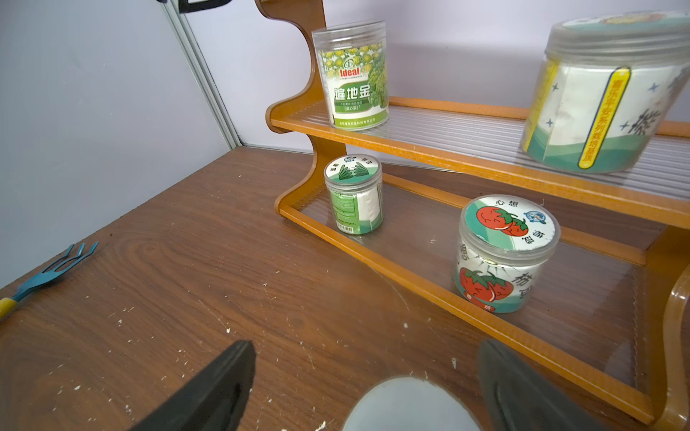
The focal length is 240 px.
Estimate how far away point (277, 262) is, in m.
0.376
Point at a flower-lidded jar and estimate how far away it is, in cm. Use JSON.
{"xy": [605, 93], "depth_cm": 15.8}
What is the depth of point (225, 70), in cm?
65.1
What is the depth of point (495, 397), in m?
0.083
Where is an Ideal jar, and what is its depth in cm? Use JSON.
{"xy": [352, 74], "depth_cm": 26.6}
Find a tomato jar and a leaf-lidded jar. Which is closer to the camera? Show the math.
Tomato jar: at (504, 253), depth ≈ 21.1 cm
Leaf-lidded jar: at (352, 193), depth ≈ 32.5 cm
Comparison: 21.1 < 32.5
Answer: tomato jar
